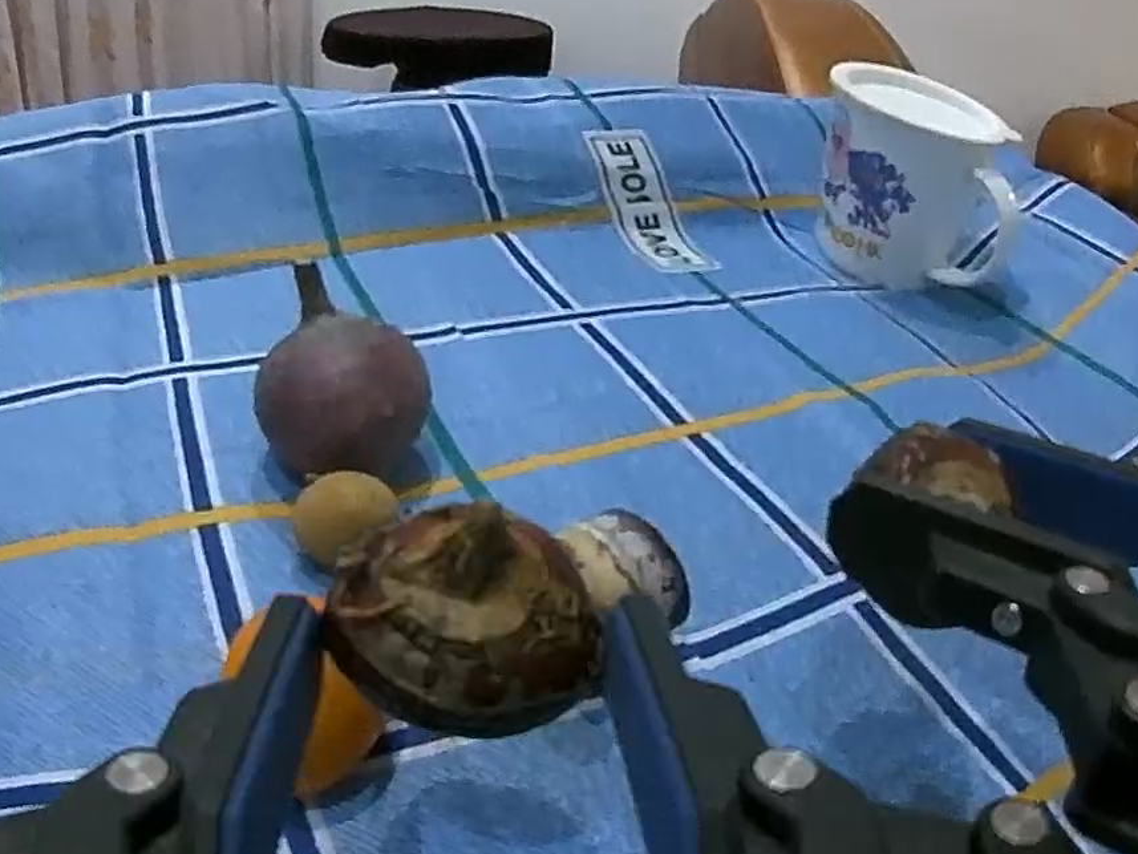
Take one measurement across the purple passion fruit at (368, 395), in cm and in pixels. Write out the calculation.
Actual span ≈ 4.8 cm
Endpoints: (264, 359), (428, 416)
Span in the image = √((428 - 264)² + (416 - 359)²) = 174 px
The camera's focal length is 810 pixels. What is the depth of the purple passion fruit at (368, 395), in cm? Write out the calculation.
Depth = focal length · actual span / span in the image = 810 · 4.8 / 174 = 22.3 cm
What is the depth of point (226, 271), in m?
0.333
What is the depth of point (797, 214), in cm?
41.5
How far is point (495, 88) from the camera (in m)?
0.400
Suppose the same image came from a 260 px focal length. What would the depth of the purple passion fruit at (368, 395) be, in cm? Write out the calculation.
Depth = focal length · actual span / span in the image = 260 · 4.8 / 174 = 7.2 cm
